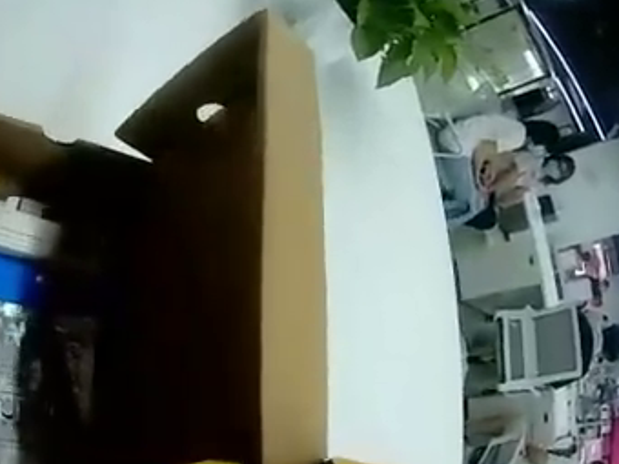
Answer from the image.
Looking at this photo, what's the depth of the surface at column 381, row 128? I'd say 856 millimeters.
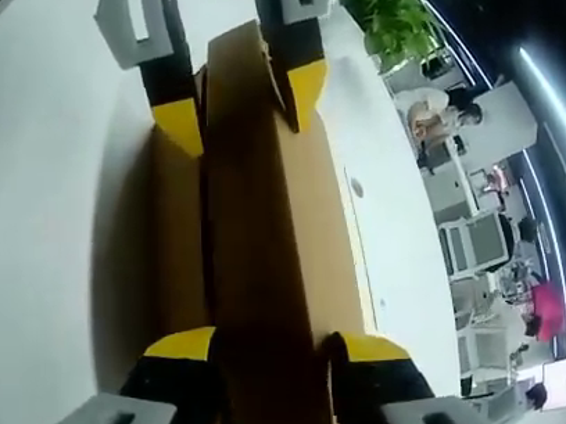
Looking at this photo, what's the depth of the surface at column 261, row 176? I'd say 133 millimeters.
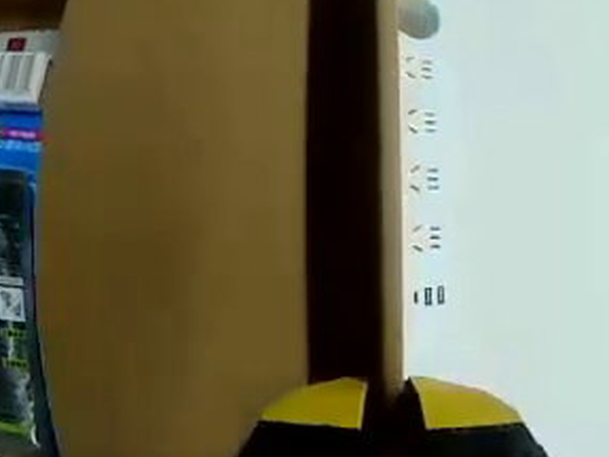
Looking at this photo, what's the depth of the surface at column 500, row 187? I'd say 322 millimeters.
